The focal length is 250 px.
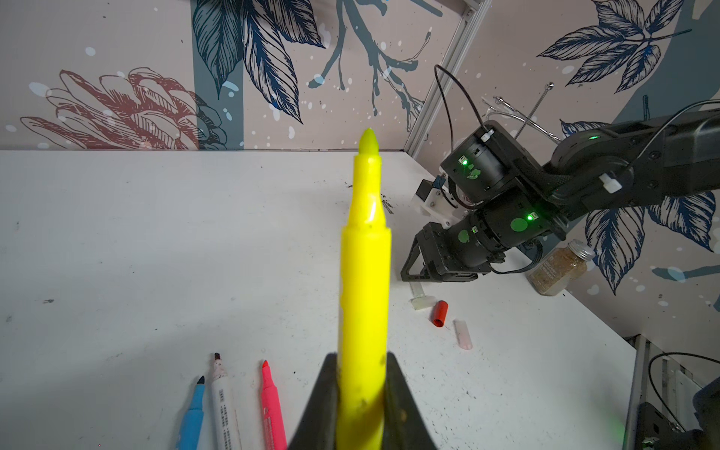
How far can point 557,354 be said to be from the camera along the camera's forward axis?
416 millimetres

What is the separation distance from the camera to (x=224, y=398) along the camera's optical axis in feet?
0.716

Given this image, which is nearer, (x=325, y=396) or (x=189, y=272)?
(x=325, y=396)

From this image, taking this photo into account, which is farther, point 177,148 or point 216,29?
point 177,148

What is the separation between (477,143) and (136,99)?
0.532 m

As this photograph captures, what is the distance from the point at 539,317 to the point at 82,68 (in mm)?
835

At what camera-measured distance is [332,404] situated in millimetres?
64

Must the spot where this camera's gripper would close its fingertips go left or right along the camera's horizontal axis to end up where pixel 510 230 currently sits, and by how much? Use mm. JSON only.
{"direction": "right", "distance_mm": 163}

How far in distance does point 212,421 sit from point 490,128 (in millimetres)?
360

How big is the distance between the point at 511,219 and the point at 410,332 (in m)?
0.190

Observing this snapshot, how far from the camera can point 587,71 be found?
0.535m

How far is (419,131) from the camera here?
2.864 feet

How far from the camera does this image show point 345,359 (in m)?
0.067

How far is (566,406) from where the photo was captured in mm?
350

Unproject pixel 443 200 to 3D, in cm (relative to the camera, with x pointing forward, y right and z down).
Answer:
(37.2, 12.5, -2.7)

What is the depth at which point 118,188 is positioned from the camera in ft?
1.171

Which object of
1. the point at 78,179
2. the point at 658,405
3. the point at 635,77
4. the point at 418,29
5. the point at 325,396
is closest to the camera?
the point at 325,396

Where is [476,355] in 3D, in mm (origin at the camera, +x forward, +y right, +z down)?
(360, 168, 181)

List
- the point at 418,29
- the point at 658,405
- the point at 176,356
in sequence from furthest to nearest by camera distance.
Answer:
1. the point at 418,29
2. the point at 658,405
3. the point at 176,356

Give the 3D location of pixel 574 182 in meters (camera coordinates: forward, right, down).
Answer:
(0.221, 0.189, -0.030)

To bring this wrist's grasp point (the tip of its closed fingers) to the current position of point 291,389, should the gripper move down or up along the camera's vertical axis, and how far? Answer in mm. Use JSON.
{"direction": "down", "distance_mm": 108}

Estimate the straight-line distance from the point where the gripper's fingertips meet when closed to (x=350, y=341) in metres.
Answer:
0.036

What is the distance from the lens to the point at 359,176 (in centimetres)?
6.8

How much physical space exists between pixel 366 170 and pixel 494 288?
511 millimetres

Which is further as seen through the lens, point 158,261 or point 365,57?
point 365,57

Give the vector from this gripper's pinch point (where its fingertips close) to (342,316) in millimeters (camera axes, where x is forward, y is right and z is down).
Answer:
(-28, -4, -26)

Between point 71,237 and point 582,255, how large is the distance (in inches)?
30.42
